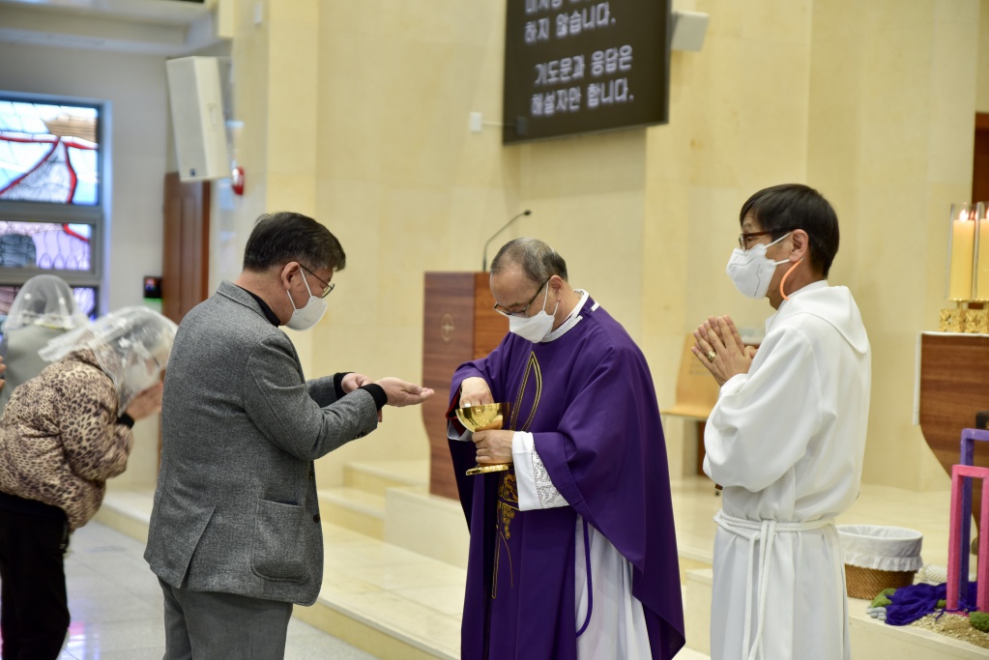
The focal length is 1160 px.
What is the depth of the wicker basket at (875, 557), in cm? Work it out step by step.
Edges: (843, 562), (922, 562)
Actual span ~ 29.2 cm
Apparent span = 922 - 843 = 79 px
Depth = focal length * actual span / apparent span = 1160 * 29.2 / 79 = 428.8 cm
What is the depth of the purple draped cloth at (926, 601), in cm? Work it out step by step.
Edges: (886, 610), (977, 589)
Actual span ~ 32.3 cm
Apparent span = sqrt((977 - 886)**2 + (610 - 589)**2) = 93 px
Depth = focal length * actual span / apparent span = 1160 * 32.3 / 93 = 402.9 cm
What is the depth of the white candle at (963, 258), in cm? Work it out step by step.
Edges: (964, 203), (959, 302)
Actual span ~ 38.9 cm
Apparent span = sqrt((964 - 959)**2 + (302 - 203)**2) = 99 px
Depth = focal length * actual span / apparent span = 1160 * 38.9 / 99 = 455.8 cm
